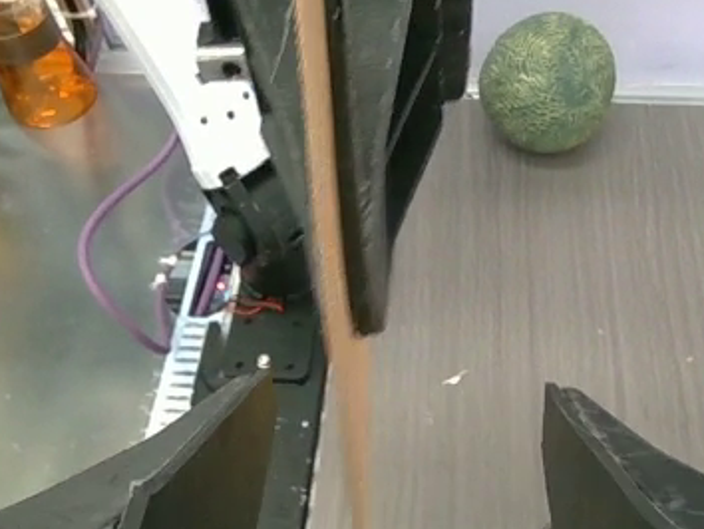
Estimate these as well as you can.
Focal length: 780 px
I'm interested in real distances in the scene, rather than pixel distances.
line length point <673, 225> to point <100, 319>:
50.0 cm.
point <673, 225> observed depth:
67.1 cm.
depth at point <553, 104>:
65.1 cm.
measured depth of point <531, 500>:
54.0 cm.
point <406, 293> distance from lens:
65.6 cm.
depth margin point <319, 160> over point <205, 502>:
5.8 cm.
